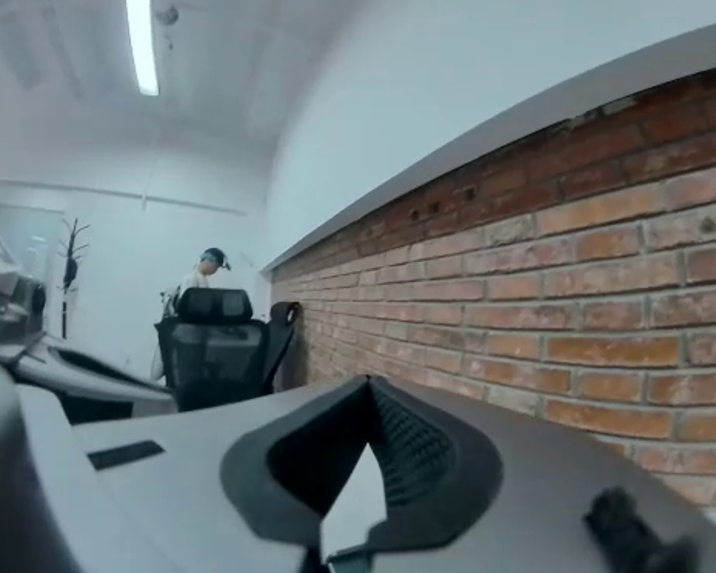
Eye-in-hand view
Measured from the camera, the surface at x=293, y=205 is 145 centimetres away.
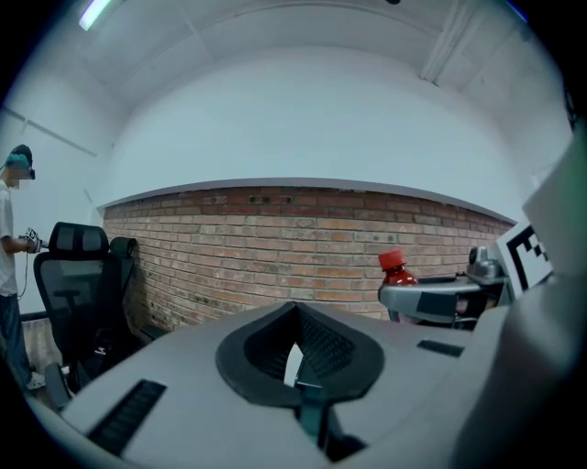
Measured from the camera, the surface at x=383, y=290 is 13 centimetres away.
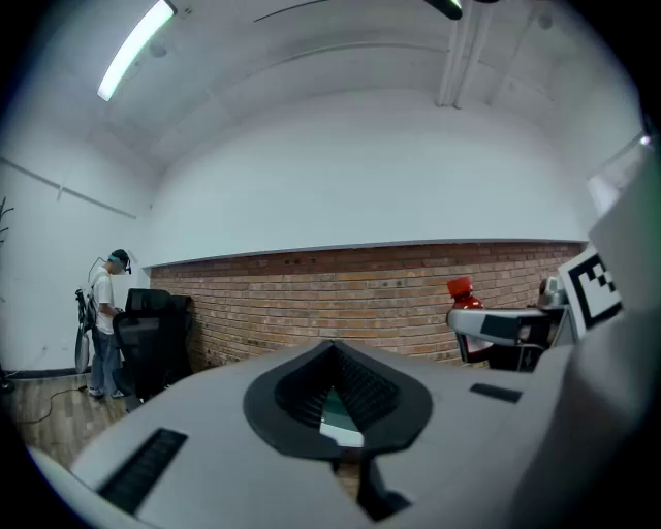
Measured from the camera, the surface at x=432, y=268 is 87 centimetres away.
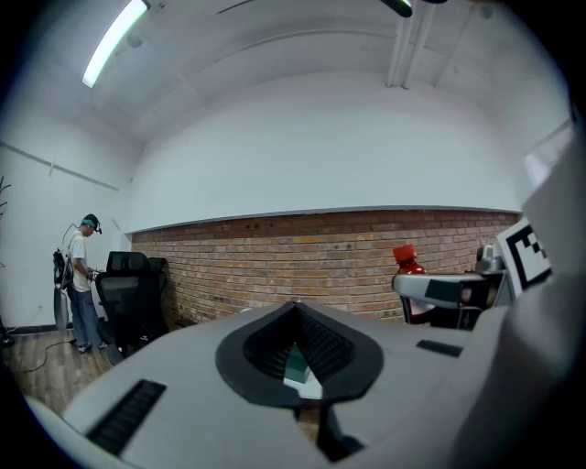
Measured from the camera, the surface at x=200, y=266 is 110 centimetres away.
